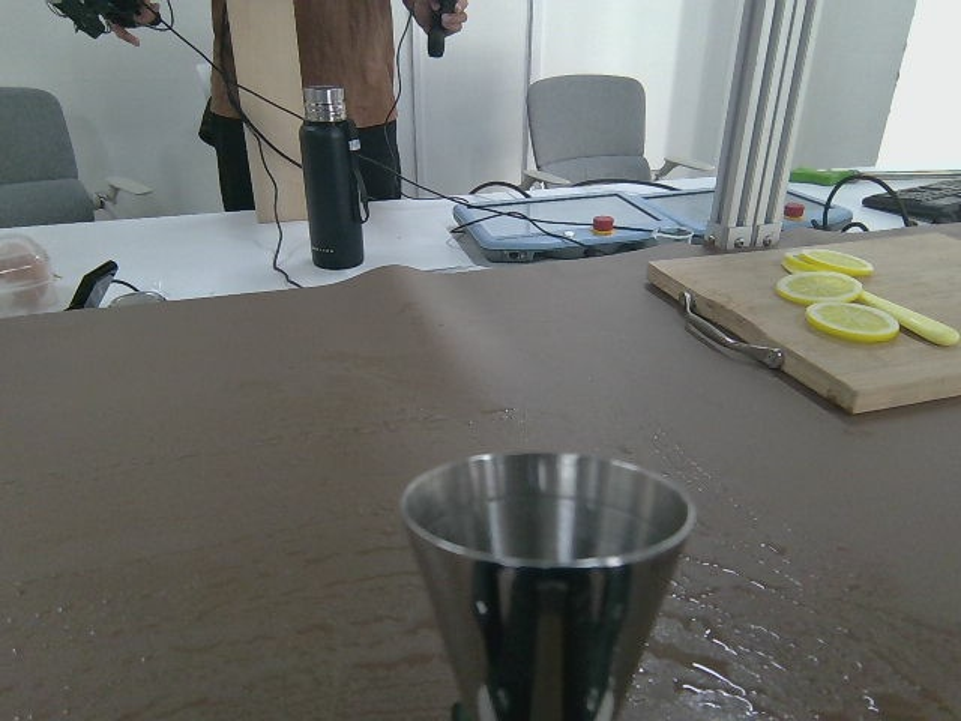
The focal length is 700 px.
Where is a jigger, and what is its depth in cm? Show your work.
Pixel: (542, 642)
Opposite edges: (427, 587), (667, 587)
Size in the image = 667 − 427 = 240 px
True size ≈ 5.4 cm
Depth = focal length × true size / size in the image = 700 × 5.4 / 240 = 15.8 cm
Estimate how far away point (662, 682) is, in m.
0.247
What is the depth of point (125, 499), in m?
0.336
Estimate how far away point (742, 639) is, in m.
0.264
